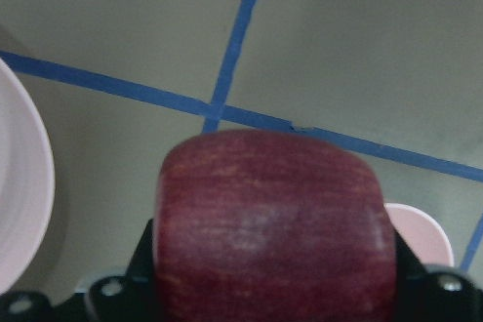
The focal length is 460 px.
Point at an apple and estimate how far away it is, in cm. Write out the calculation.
Pixel: (275, 244)
Edges: (153, 248), (394, 248)
Span in pixels = 394 - 153 = 241 px
Real span ≈ 6.4 cm
Depth = focal length × real span / span in pixels = 460 × 6.4 / 241 = 12.2 cm
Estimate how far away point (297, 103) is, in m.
0.309
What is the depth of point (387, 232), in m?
0.123
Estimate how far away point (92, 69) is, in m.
0.272
